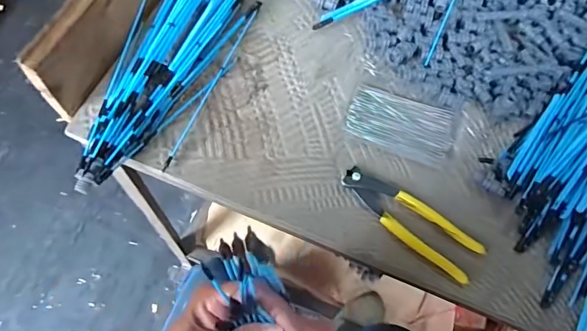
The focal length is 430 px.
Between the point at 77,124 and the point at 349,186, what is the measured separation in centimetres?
31.0

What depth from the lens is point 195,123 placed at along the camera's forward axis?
1.626 ft

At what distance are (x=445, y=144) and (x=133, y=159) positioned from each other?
0.35 m

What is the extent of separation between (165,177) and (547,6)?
21.52 inches

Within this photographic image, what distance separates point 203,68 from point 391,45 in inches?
9.43

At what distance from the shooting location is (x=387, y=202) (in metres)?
0.48

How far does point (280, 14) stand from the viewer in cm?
57.7

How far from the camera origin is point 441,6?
1.887 ft

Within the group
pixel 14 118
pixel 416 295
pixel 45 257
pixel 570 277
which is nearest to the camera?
pixel 570 277

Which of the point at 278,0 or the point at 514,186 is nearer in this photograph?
the point at 514,186

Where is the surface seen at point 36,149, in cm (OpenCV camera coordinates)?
(-73.6, -4.6, 124.0)

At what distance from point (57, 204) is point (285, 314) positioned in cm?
109.6

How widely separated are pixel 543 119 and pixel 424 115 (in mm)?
137

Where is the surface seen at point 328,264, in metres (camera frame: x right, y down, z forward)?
(0.080, 0.230, 1.007)

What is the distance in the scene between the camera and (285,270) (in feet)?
3.45

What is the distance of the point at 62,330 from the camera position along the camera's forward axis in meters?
1.08

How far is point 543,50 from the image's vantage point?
1.886 feet

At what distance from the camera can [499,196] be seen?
18.66 inches

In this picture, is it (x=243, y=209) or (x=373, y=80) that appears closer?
(x=243, y=209)

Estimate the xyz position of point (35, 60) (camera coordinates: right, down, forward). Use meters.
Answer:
(-0.242, -0.099, 0.407)

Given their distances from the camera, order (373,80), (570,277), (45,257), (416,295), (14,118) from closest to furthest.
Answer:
(570,277) → (373,80) → (416,295) → (45,257) → (14,118)

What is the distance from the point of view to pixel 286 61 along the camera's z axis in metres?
0.55

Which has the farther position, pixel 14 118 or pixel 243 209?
pixel 14 118
